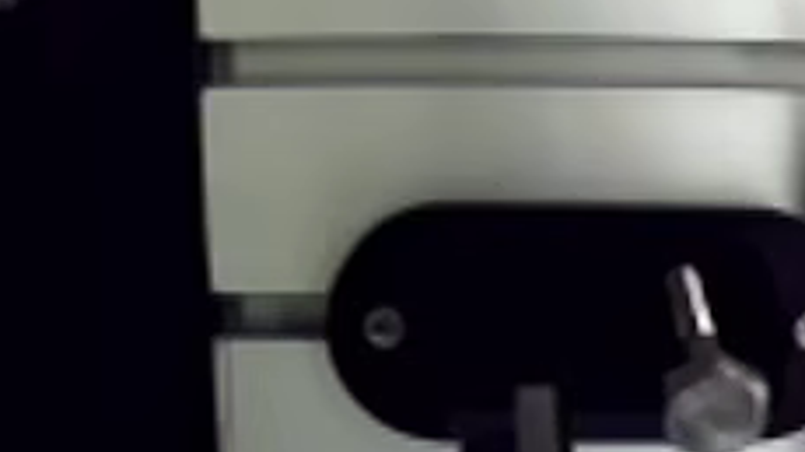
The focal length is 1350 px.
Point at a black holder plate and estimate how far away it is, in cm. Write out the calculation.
Location: (519, 289)
Edge pixels: (596, 440), (600, 208)
Span in pixels = √((600 - 596)² + (440 - 208)²) = 232 px
Actual span ≈ 4.4 cm
Distance from the camera = focal length · actual span / span in pixels = 1350 · 4.4 / 232 = 25.6 cm
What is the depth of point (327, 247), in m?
0.261
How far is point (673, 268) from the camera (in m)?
0.251
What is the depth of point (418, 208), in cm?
25.3
